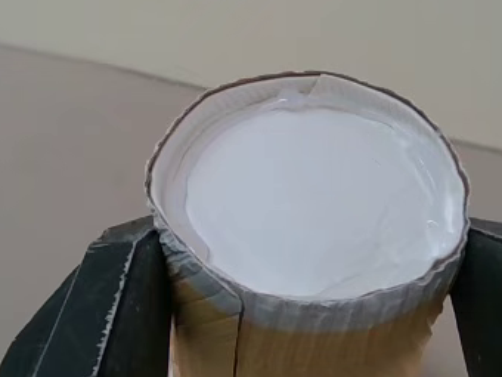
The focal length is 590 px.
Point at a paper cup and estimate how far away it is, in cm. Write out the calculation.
Pixel: (307, 194)
Edges: (174, 294), (460, 258)
Size in the image = √((460 − 174)² + (294 − 258)²) = 288 px
Actual size ≈ 4.3 cm
Distance from the camera = focal length × actual size ÷ size in the image = 590 × 4.3 ÷ 288 = 8.8 cm
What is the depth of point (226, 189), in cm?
9.5
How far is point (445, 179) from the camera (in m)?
0.10
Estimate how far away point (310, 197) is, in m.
0.09
